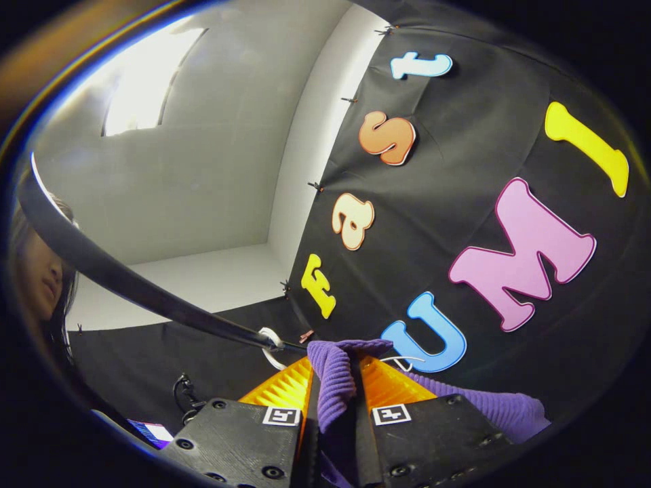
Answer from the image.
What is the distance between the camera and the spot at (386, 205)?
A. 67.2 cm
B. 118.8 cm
A

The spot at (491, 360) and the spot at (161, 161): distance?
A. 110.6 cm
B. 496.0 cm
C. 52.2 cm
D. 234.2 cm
D

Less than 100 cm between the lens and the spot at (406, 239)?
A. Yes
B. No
A

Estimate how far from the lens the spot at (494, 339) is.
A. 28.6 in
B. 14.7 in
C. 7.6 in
B

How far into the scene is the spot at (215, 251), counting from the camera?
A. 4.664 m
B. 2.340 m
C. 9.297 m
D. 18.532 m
B

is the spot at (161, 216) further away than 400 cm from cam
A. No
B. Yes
A

